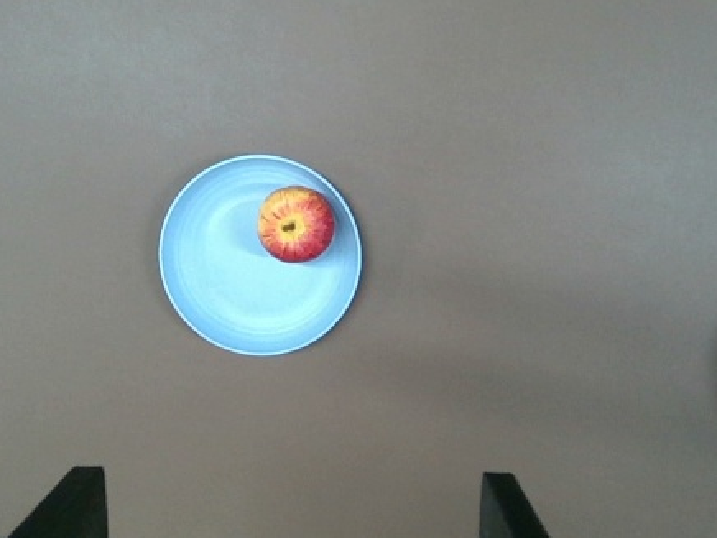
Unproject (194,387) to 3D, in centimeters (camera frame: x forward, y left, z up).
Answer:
(67.0, 17.4, -12.6)

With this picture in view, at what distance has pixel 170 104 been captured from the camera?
0.62 metres

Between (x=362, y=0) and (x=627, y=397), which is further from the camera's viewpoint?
(x=627, y=397)

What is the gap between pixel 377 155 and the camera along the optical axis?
0.64 m

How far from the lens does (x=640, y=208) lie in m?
0.65

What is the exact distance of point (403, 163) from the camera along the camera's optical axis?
639 mm

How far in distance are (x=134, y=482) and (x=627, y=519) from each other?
542mm

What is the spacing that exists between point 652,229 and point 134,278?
0.53 meters

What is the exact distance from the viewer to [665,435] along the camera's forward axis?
692 millimetres

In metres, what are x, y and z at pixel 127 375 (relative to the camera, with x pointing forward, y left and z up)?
(0.666, 0.245, -0.113)

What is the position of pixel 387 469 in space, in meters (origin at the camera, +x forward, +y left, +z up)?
(0.690, -0.031, -0.217)

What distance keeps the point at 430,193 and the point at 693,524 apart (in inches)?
18.40

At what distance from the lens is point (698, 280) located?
66.6 cm

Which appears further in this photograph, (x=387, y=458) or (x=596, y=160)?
(x=387, y=458)

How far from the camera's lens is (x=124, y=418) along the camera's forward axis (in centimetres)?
67.3

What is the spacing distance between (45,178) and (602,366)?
607 millimetres

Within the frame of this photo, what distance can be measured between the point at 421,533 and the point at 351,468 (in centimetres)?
11.0

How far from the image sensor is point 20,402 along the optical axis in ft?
2.19

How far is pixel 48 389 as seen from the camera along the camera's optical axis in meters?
0.67

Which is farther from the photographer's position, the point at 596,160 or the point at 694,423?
the point at 694,423

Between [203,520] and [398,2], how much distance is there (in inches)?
22.81
